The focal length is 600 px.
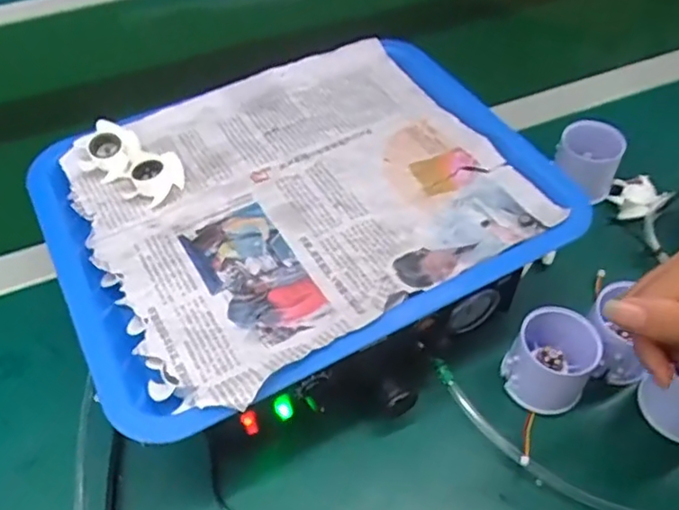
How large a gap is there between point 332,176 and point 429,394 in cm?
16.7

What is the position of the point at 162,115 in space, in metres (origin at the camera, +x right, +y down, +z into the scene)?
(-0.141, -0.111, 0.479)

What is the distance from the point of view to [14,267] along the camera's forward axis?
19.37 inches

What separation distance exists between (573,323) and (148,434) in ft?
0.923

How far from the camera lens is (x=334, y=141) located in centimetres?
46.1

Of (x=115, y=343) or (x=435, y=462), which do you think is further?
(x=435, y=462)

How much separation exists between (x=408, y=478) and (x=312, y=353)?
0.120 metres

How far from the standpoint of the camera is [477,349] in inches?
17.47

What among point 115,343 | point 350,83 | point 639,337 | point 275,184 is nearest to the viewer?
point 639,337

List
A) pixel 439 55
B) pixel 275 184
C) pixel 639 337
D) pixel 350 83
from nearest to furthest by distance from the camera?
pixel 639 337, pixel 275 184, pixel 350 83, pixel 439 55

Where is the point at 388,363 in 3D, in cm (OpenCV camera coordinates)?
(3.3, 7.2, 40.0)

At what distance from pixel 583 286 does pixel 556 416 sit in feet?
0.491

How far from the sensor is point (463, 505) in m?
0.378

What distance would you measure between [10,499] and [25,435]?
0.040 metres

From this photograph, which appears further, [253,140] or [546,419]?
[253,140]

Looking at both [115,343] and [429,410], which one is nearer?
[115,343]

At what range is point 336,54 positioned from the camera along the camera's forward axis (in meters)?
0.515

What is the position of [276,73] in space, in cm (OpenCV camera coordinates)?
(-5.2, -15.0, 49.8)

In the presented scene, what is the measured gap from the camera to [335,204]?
41.8 centimetres

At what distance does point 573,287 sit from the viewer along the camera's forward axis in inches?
20.59

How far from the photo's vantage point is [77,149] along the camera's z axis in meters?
0.437

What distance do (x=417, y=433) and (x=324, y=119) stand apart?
247 millimetres

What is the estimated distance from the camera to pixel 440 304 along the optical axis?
36.2 centimetres
